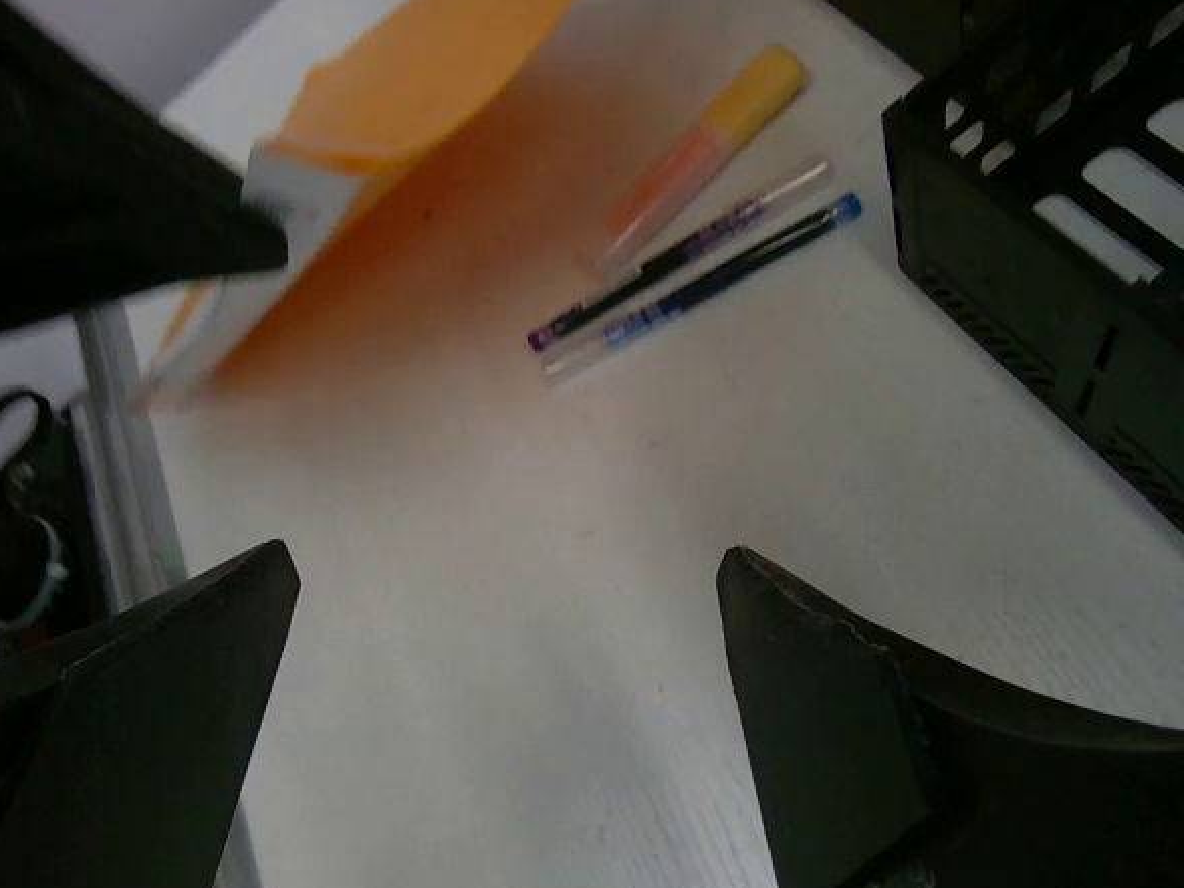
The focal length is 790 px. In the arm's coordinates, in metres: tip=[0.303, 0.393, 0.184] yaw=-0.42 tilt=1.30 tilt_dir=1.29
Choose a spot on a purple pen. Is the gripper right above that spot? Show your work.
Purple pen: at (809, 174)
Going straight down, the gripper lands at: (716, 672)
Offset right in the image ≈ 0.057 m
Offset up in the image ≈ 0.193 m
Image right, in the arm's axes = (cos(yaw), sin(yaw)) = (cos(-0.42), sin(-0.42)) = (0.913, -0.408)
Image up, in the arm's axes = (-sin(yaw), cos(yaw)) = (0.408, 0.913)
Move = offset right × image right + offset up × image up = 0.057 × (0.913, -0.408) + 0.193 × (0.408, 0.913) = (0.131, 0.153) m
Goal = tip + move = (0.303, 0.393) + (0.131, 0.153) = (0.434, 0.546) m
Distance to move = √(0.131² + 0.153²) = 0.201 m
Lined up (within 0.02 m)? 0.201 ≥ 0.02, so no
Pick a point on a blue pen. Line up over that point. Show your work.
Blue pen: at (585, 350)
Going straight down, the gripper lands at: (716, 672)
Offset right in the image ≈ -0.045 m
Offset up in the image ≈ 0.139 m
Image right, in the arm's axes = (cos(yaw), sin(yaw)) = (cos(-0.42), sin(-0.42)) = (0.913, -0.408)
Image up, in the arm's axes = (-sin(yaw), cos(yaw)) = (0.408, 0.913)
Move = offset right × image right + offset up × image up = -0.045 × (0.913, -0.408) + 0.139 × (0.408, 0.913) = (0.016, 0.145) m
Goal = tip + move = (0.303, 0.393) + (0.016, 0.145) = (0.319, 0.538) m
Distance to move = √(0.016² + 0.145²) = 0.146 m
Lined up to begin with (within 0.02 m)? 0.146 ≥ 0.02, so no
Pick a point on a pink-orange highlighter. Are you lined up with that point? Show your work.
Pink-orange highlighter: at (773, 77)
Going straight down, the gripper lands at: (716, 672)
Offset right in the image ≈ 0.050 m
Offset up in the image ≈ 0.231 m
Image right, in the arm's axes = (cos(yaw), sin(yaw)) = (cos(-0.42), sin(-0.42)) = (0.913, -0.408)
Image up, in the arm's axes = (-sin(yaw), cos(yaw)) = (0.408, 0.913)
Move = offset right × image right + offset up × image up = 0.050 × (0.913, -0.408) + 0.231 × (0.408, 0.913) = (0.140, 0.191) m
Goal = tip + move = (0.303, 0.393) + (0.140, 0.191) = (0.443, 0.584) m
Distance to move = √(0.140² + 0.191²) = 0.237 m
Lined up (within 0.02 m)? 0.237 ≥ 0.02, so no
